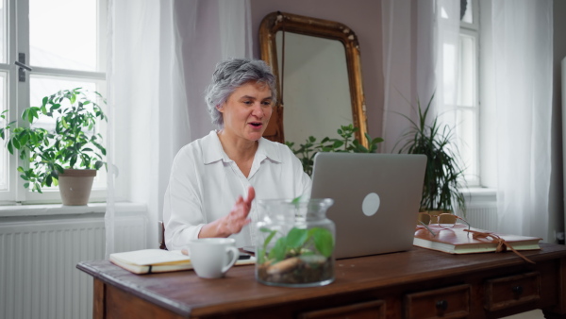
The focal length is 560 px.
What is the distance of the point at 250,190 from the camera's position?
128 cm

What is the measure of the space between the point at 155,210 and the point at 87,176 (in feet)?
1.18

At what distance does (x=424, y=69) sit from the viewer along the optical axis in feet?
12.3

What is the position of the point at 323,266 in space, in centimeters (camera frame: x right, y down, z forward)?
(8, 22, 116)

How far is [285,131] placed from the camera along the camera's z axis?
3182mm

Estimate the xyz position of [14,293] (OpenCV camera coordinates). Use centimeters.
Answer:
(-114, 57, 238)

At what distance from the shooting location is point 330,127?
3.41 metres

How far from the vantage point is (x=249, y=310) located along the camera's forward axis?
1048 mm

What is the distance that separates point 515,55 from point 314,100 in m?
1.78

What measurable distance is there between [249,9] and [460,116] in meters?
2.29

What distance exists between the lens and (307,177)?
7.18 ft

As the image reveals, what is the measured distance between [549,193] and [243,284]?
3849 mm

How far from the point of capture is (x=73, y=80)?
9.23ft

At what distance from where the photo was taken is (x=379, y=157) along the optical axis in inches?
57.0

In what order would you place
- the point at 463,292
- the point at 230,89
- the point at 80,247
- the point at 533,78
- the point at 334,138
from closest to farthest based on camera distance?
the point at 463,292, the point at 230,89, the point at 80,247, the point at 334,138, the point at 533,78

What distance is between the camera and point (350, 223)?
143 cm

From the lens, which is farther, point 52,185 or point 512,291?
point 52,185

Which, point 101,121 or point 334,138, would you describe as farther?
point 334,138

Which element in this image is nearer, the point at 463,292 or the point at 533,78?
the point at 463,292

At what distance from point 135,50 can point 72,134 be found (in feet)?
1.64

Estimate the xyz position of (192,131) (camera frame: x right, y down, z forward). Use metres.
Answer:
(-0.44, -0.14, 2.71)

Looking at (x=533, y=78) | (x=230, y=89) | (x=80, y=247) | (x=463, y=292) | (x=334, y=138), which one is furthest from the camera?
(x=533, y=78)

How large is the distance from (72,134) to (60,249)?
54cm
